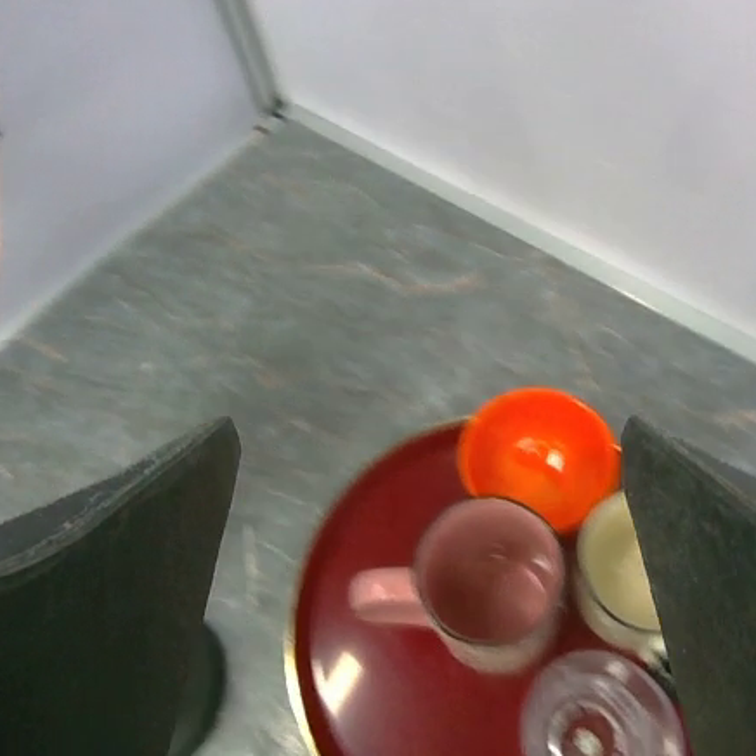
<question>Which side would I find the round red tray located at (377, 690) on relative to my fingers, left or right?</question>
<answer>Left</answer>
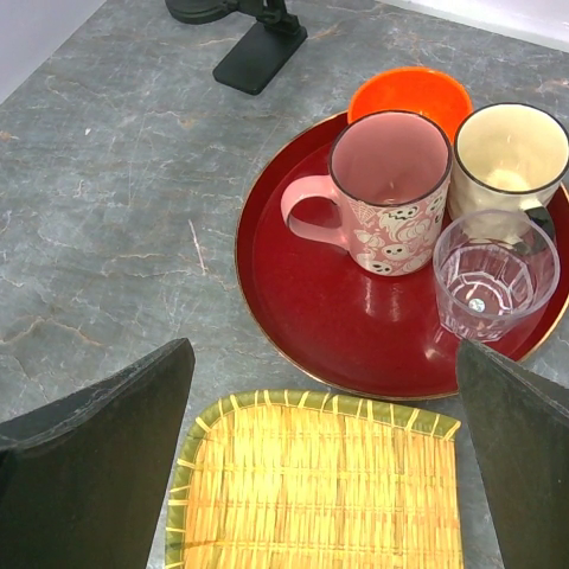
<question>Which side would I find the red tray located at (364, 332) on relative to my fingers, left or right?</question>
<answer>Right</answer>
